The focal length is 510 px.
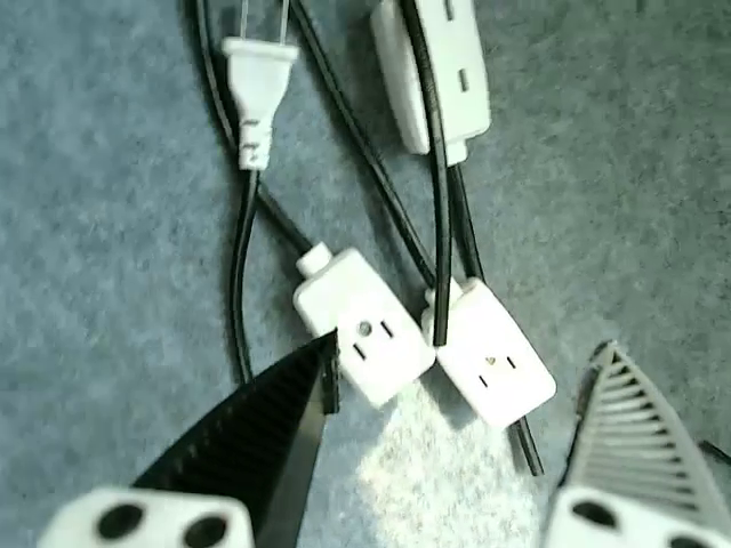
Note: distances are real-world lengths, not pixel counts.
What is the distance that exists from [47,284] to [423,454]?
159 millimetres

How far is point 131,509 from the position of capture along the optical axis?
74 mm

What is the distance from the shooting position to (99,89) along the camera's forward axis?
174 mm

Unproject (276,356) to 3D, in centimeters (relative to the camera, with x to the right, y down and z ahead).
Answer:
(-3.5, 3.2, 20.1)

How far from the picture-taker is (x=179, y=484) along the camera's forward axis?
8.1 cm

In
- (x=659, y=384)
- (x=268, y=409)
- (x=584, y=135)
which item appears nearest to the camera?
(x=268, y=409)

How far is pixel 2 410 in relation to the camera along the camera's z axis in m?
0.187

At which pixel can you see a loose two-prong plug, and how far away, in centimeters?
[257, 86], 17.0 centimeters

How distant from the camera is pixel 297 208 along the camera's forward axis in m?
0.191

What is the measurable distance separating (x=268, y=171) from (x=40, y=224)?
0.080 metres

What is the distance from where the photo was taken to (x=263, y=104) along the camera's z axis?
172 millimetres

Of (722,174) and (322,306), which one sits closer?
(322,306)

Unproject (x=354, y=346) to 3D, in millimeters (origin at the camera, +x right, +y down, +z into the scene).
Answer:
(-4, 26, 181)

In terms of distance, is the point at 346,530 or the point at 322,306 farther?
the point at 346,530

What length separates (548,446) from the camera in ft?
0.745

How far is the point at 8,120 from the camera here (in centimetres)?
17.2

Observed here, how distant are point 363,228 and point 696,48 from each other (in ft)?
0.486

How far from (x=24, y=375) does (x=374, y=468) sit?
0.451 feet
